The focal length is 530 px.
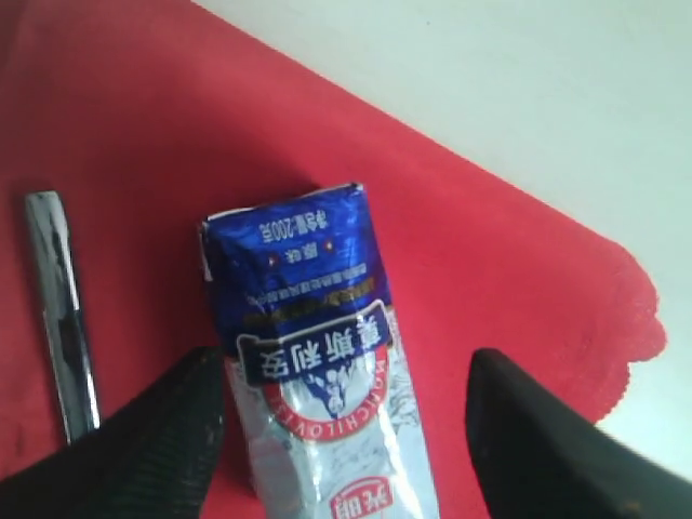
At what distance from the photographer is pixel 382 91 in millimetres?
196

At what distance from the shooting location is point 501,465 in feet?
0.325

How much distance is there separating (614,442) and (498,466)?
0.084 ft

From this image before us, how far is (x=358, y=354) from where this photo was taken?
14.2 cm

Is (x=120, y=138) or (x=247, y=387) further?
(x=120, y=138)

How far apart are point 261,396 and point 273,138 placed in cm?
8.3

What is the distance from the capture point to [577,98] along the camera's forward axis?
0.225 meters

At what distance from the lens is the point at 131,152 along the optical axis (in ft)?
0.540

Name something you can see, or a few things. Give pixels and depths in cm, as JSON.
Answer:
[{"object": "carton", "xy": [315, 325], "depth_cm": 13.8}]

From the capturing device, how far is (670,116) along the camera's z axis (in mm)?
241

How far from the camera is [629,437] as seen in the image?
237mm

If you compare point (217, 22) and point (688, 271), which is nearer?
point (217, 22)

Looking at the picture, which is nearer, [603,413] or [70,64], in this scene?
[70,64]

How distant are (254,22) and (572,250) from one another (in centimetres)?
14.9

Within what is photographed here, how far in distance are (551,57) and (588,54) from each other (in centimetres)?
1.9

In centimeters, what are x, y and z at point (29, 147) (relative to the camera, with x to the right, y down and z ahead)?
(-9.1, -2.6, 15.6)

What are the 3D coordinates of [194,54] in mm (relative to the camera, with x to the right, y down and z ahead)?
(-47, -58, 169)

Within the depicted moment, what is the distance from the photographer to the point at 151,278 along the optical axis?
168 millimetres
